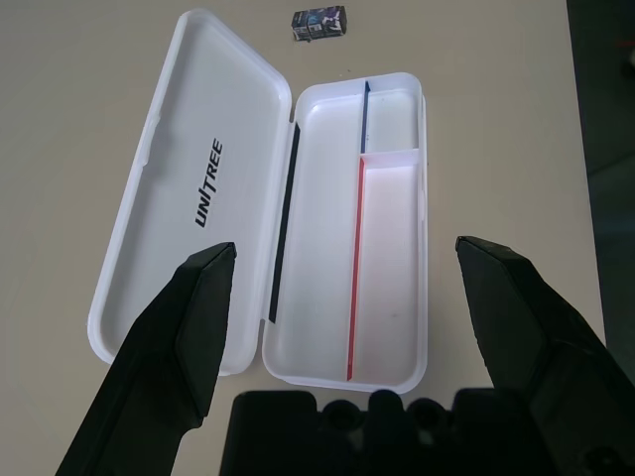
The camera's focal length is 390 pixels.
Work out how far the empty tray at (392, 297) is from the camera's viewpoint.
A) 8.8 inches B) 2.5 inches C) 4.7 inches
A
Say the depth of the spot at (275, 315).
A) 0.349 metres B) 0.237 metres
B
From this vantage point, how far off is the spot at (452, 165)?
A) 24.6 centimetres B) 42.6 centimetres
A
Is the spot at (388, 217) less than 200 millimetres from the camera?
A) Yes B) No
B
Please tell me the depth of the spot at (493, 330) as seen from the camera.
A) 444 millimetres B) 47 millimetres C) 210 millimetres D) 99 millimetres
D
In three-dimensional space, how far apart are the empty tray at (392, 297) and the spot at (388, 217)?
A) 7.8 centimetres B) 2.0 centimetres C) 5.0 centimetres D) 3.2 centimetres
C
